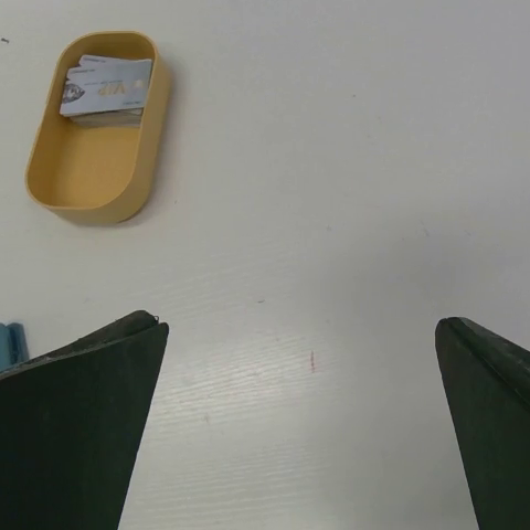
- Is the tray at (x=91, y=209) too wide to go between the gripper's fingers at their full opening of 190 millimeters?
- no
- left or right: which way must the tray at (x=91, y=209) shift to be centred horizontally in the frame?
- right
